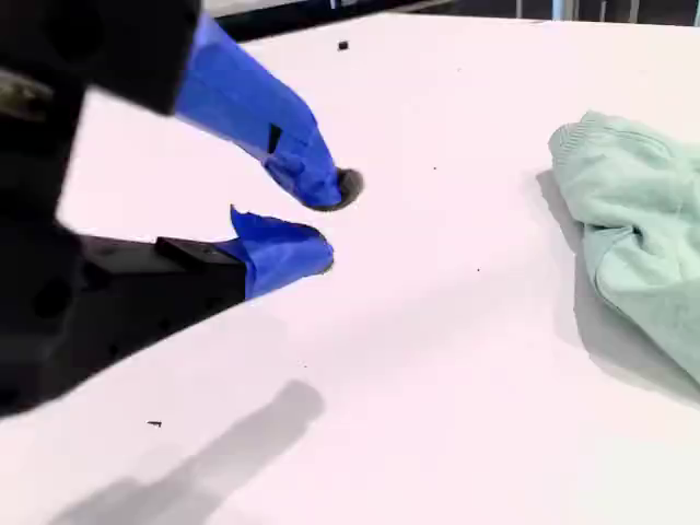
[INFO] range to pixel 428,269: 19.8 cm
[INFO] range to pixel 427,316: 17.1 cm
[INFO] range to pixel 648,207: 18.6 cm
